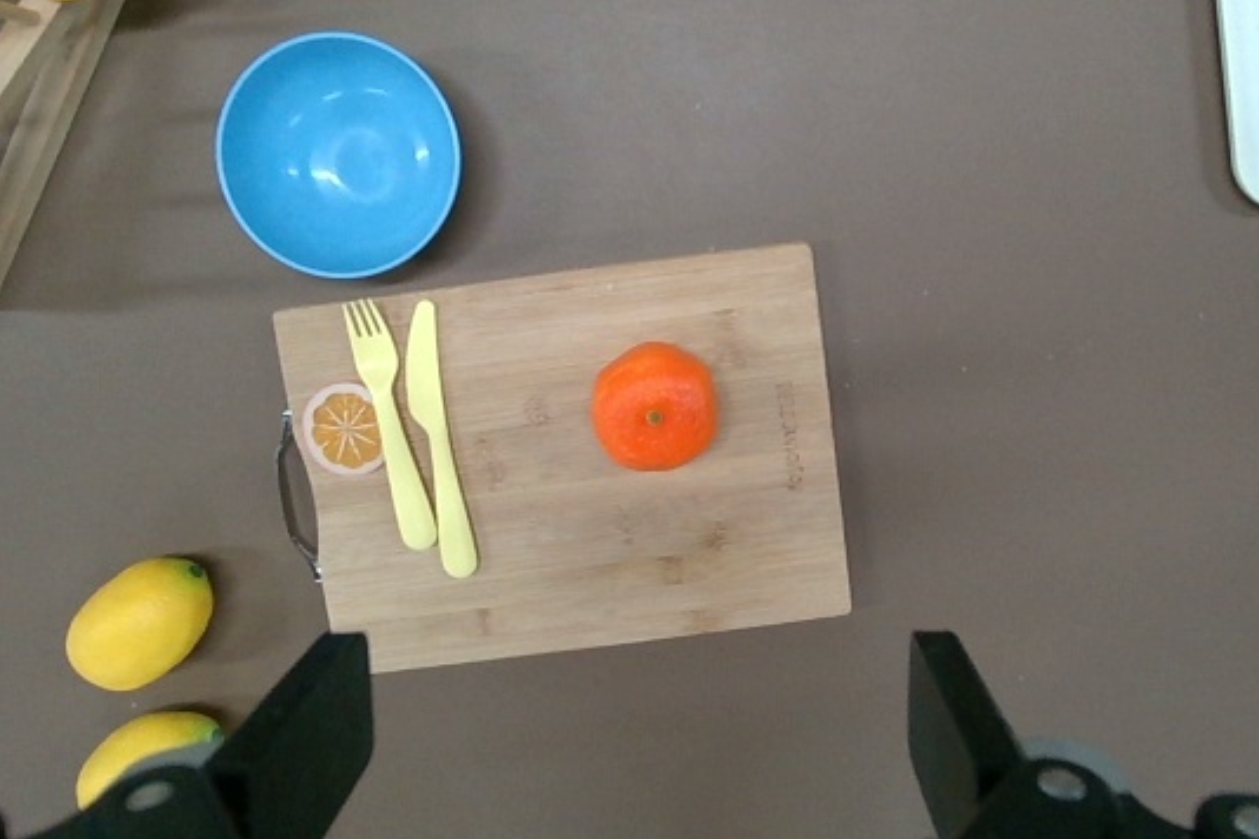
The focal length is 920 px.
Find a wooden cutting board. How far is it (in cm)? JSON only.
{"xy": [602, 555], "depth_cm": 56.8}
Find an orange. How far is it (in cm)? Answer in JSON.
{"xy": [654, 392], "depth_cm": 50.0}
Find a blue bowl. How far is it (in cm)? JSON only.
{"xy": [340, 154], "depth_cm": 53.8}
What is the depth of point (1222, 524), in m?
0.584
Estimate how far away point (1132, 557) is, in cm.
58.6
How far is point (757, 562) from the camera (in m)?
0.569
